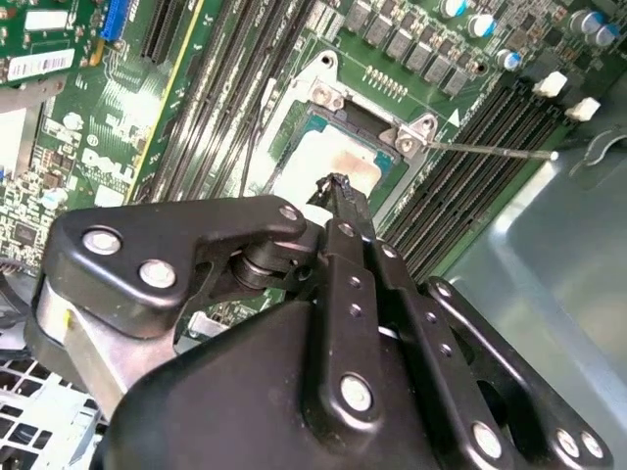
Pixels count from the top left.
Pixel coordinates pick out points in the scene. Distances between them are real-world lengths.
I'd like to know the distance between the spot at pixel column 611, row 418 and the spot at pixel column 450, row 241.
In the real scene, the spot at pixel column 611, row 418 and the spot at pixel column 450, row 241 are separated by 11.1 centimetres, point to point.
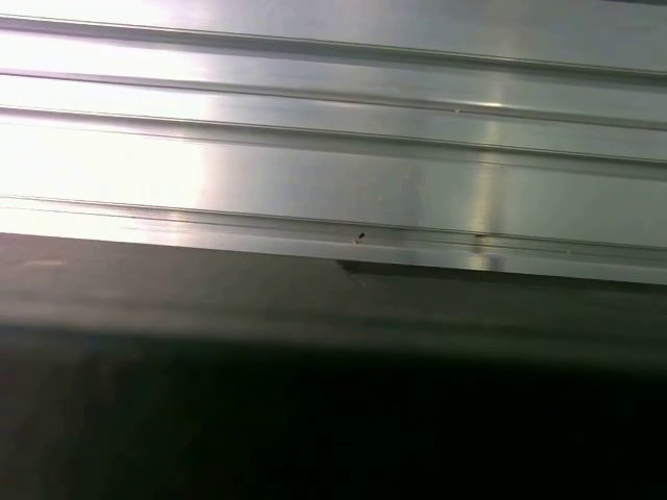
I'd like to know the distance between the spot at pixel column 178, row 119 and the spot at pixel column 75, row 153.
In the real scene, the spot at pixel column 178, row 119 and the spot at pixel column 75, row 153 are separated by 5.0 centimetres, point to point.
